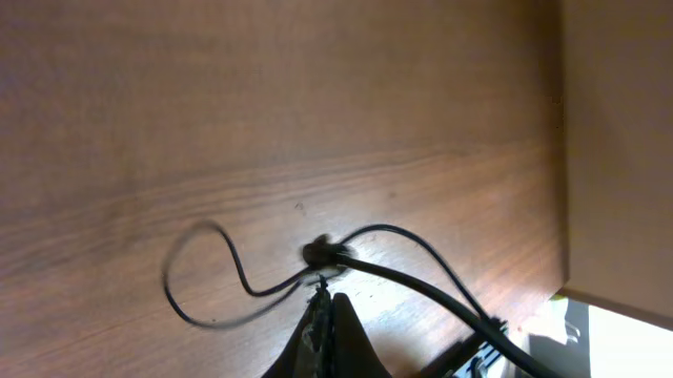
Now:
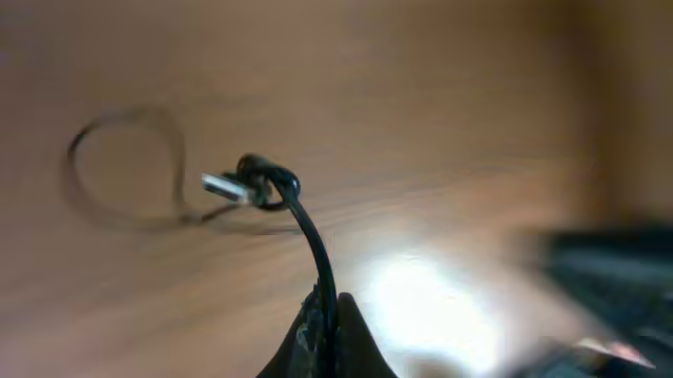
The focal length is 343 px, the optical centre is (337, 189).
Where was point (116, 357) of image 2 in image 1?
[57, 333]
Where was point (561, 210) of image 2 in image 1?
[522, 205]
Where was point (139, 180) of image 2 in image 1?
[99, 123]
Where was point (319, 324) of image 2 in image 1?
on the gripper
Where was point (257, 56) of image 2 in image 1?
out of view
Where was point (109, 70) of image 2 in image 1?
out of view
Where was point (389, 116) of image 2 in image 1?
[383, 89]
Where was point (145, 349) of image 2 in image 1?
[95, 324]
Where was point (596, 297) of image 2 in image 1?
moved
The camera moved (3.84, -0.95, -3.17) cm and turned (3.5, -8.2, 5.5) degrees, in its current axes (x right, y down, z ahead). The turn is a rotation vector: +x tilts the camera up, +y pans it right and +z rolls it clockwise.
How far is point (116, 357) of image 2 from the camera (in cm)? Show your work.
Match in image 1: (57, 333)
Lens distortion: small
With the camera's turn undone = (57, 333) rotated by (-3.5, 8.2, -5.5) degrees = (139, 366)
Shift in x = 139 - 116 = 23 px
Pixels from centre = 139 - 337 = -198 px
Depth = (focal length × move right - pixels from centre × move ahead) / shift = (343 × 3.84 - (-198) × (-3.17)) / 23 = (1317.12 - 627.66) / 23 = 689.46 / 23 = 30.0 cm
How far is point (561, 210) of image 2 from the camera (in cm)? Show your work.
Match in image 1: (522, 205)
Lens distortion: small
With the camera's turn undone = (522, 205) rotated by (-3.5, 8.2, -5.5) degrees = (594, 206)
Shift in x = 594 - 561 = 33 px
Pixels from centre = 594 - 337 = 257 px
Depth = (focal length × move right - pixels from centre × move ahead) / shift = (343 × 3.84 - 257 × (-3.17)) / 33 = (1317.12 - (-814.69)) / 33 = 2131.81 / 33 = 64.6 cm
